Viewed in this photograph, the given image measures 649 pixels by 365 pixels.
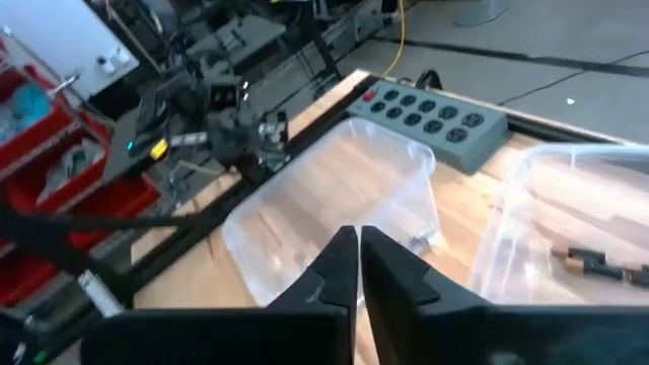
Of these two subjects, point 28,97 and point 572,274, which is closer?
point 572,274

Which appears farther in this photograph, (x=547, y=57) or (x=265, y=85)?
(x=265, y=85)

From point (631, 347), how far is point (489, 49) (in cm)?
271.8

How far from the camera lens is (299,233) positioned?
0.599 meters

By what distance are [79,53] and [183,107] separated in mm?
2794

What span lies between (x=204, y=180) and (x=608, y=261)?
2.830 meters

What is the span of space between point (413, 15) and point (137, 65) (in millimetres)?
2656

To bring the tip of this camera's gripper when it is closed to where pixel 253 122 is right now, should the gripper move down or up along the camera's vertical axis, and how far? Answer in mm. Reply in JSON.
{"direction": "up", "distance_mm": 108}

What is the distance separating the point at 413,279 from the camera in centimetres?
6.8

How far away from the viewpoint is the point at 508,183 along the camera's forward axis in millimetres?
478

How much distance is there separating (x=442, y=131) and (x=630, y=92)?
164.9 centimetres

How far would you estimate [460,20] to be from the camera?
2.796 m

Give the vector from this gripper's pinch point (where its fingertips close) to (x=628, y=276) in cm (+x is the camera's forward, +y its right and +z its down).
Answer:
(23.2, 30.1, 7.9)

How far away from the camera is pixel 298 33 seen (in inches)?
120.46

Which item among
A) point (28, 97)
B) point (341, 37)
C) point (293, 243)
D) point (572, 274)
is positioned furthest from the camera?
point (341, 37)

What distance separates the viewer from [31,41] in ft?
7.675

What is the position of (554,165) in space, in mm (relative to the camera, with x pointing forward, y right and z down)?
(464, 318, -25)

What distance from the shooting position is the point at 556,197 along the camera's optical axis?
1.417 feet

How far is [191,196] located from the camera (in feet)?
9.004

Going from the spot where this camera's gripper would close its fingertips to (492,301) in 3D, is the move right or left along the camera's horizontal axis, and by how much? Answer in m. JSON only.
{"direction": "right", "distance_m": 0.178}

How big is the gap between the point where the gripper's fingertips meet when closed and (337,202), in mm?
503

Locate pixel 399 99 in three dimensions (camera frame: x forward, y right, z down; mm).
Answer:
(672, 139, -171)

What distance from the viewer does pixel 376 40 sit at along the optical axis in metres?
3.287

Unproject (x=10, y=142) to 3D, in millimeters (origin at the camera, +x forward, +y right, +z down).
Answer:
(1917, -1888, -241)

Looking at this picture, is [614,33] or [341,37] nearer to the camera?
[614,33]

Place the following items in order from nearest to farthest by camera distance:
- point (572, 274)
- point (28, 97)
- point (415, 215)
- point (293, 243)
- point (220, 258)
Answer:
point (572, 274) → point (415, 215) → point (293, 243) → point (220, 258) → point (28, 97)

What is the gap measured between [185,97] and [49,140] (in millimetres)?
2136
